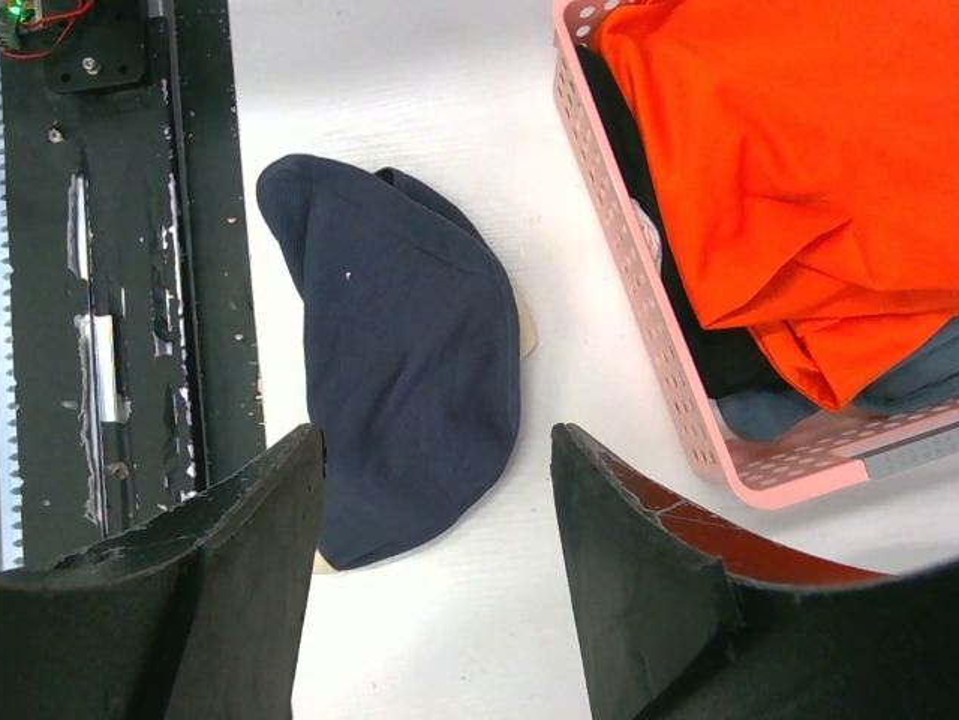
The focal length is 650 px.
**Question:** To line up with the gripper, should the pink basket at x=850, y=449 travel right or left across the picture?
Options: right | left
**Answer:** left

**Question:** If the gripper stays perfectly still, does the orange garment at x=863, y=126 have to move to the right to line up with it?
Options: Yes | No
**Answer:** No

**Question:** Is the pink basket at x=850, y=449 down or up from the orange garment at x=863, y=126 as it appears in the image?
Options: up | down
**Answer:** down

